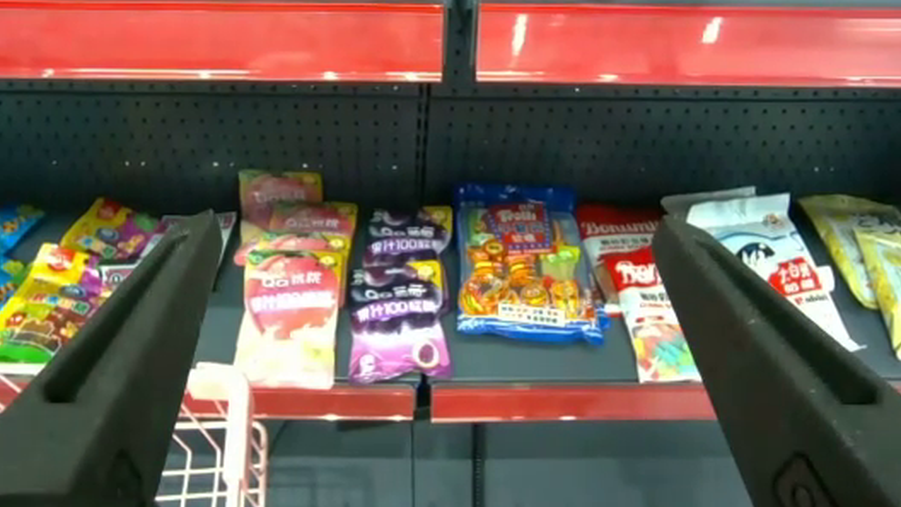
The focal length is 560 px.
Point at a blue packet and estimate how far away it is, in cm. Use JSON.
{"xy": [526, 294], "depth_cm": 63.6}
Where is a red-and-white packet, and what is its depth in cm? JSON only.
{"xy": [616, 229], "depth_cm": 73.1}
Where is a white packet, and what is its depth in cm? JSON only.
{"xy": [749, 224], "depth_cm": 69.5}
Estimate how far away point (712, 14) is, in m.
0.289
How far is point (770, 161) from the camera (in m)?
0.744
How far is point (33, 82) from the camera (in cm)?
64.0
